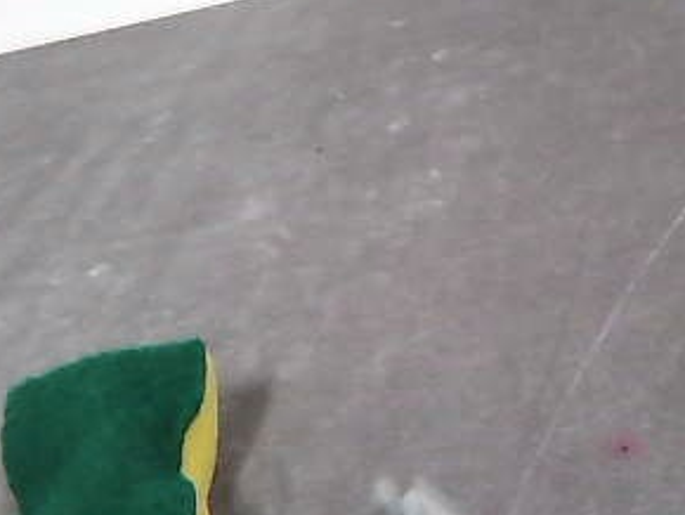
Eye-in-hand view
Pixel (492, 27) and pixel (579, 142): which is further from the camera?
(a) pixel (579, 142) (b) pixel (492, 27)
b
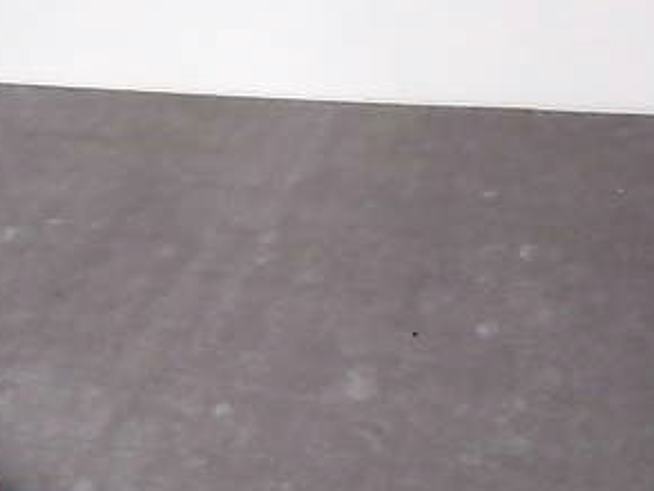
Pixel (568, 463) and pixel (483, 14): which is further from the camera?
(a) pixel (483, 14) (b) pixel (568, 463)
a
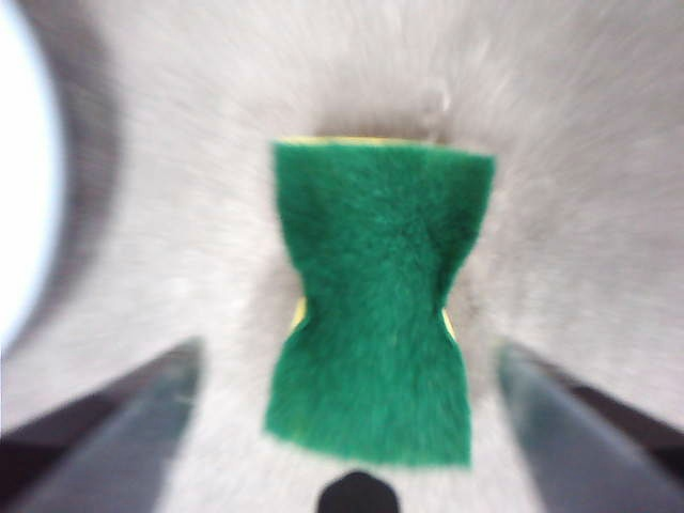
Pixel (266, 125) and pixel (539, 423): which is further from the camera?
(a) pixel (266, 125) (b) pixel (539, 423)
a
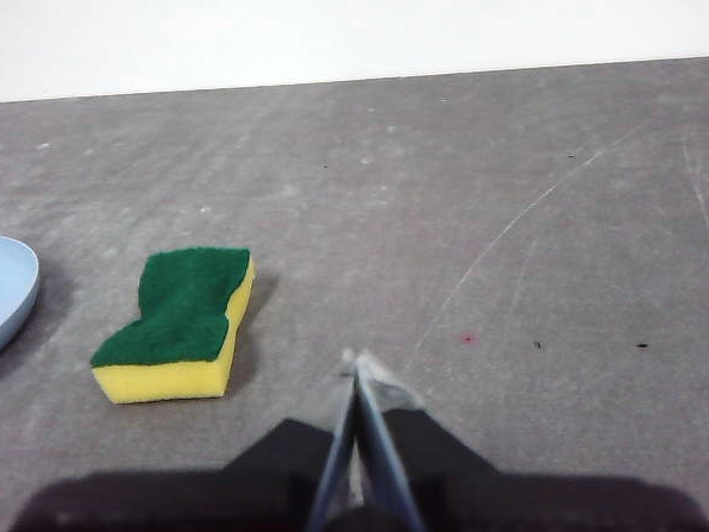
Pixel (692, 254) and pixel (20, 55): which is further from the camera?
(a) pixel (20, 55) (b) pixel (692, 254)
a
